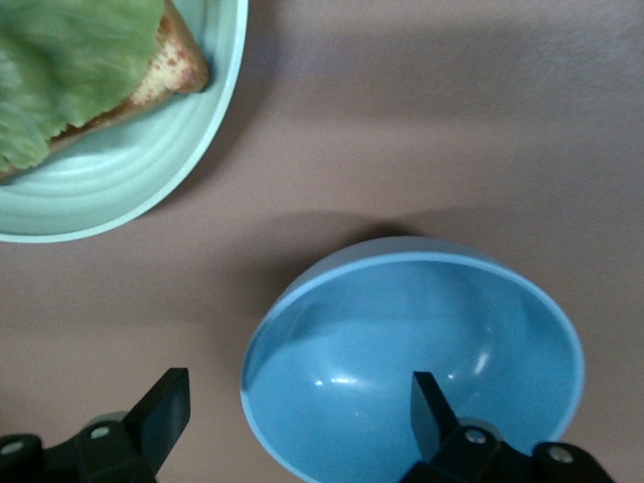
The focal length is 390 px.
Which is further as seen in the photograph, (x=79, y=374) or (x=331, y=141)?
(x=79, y=374)

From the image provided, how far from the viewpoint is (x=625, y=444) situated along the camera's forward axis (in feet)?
0.793

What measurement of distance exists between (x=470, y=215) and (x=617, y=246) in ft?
0.245

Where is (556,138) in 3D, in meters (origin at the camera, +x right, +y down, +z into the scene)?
(0.100, -0.046, 0.167)

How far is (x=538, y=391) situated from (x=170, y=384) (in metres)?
0.152

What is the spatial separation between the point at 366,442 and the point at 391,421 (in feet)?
0.056

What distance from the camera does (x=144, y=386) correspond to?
234 millimetres

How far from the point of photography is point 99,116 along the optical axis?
14.0cm

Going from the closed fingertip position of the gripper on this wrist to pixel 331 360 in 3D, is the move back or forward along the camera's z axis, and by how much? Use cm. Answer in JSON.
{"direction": "forward", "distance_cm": 4.2}

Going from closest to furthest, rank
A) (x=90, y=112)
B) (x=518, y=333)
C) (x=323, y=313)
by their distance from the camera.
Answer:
(x=90, y=112) < (x=518, y=333) < (x=323, y=313)

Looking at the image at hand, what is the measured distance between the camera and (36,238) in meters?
0.163

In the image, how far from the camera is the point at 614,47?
15.2 centimetres

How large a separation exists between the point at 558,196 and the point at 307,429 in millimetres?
161

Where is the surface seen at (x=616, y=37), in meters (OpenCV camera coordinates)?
(0.113, -0.081, 0.151)

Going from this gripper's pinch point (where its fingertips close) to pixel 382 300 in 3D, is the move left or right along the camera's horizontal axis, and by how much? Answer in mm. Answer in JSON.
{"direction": "right", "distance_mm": 39}

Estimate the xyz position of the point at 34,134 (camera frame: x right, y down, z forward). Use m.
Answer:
(-0.097, -0.037, 0.129)

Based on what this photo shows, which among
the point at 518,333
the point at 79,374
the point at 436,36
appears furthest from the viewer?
the point at 79,374

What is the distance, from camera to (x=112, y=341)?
22.0 centimetres

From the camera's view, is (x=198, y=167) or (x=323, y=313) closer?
(x=198, y=167)

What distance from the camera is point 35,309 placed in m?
0.213

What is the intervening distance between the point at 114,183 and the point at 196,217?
0.038 meters

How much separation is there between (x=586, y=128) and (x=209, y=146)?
163 millimetres

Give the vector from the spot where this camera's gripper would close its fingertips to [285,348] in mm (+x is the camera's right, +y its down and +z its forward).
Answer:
(-9, -12, 25)

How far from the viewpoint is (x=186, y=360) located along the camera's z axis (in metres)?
0.225

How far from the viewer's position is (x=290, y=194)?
0.594ft

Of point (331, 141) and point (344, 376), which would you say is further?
point (344, 376)

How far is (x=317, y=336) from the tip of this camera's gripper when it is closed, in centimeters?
4.1
